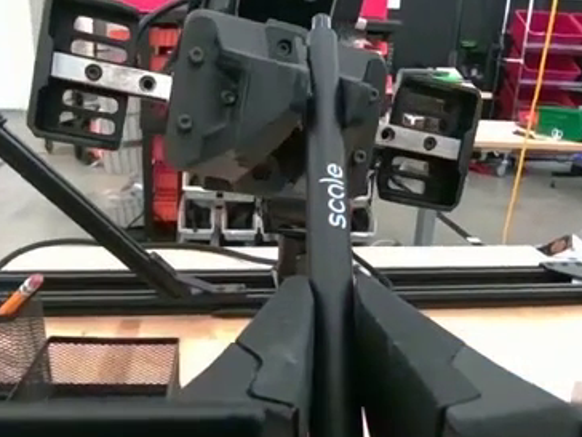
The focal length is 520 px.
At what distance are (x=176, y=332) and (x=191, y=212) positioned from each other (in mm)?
1767

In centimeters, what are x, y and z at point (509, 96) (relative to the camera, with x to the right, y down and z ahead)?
(191.3, -106.8, 454.4)

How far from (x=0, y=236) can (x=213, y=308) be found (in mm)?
2585

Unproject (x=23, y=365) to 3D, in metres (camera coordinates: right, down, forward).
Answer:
(-0.196, 0.107, 0.372)

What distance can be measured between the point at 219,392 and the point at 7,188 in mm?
3867

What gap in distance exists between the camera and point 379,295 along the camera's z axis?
95 mm

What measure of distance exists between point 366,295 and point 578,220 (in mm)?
3894

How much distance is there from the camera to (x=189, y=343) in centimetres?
50.0

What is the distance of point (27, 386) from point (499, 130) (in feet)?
8.141

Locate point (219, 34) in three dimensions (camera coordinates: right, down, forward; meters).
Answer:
(-0.025, -0.064, 0.177)

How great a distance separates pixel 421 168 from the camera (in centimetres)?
24.0

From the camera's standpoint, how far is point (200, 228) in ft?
7.318

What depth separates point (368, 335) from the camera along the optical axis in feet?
0.280

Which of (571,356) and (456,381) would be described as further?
(571,356)

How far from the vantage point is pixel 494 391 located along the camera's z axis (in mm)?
61

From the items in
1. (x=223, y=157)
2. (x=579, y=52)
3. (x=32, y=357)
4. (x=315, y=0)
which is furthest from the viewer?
(x=579, y=52)

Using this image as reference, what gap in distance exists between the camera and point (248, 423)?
0.036 meters

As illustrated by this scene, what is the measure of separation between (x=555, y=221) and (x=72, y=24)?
3.719m

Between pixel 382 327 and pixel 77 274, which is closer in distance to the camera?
pixel 382 327

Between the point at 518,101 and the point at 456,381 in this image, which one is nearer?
the point at 456,381

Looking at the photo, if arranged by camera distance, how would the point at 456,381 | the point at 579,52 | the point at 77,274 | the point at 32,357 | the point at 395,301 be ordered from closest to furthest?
the point at 456,381
the point at 395,301
the point at 32,357
the point at 77,274
the point at 579,52

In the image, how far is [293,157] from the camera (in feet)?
0.644

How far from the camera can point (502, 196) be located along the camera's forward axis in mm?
3995
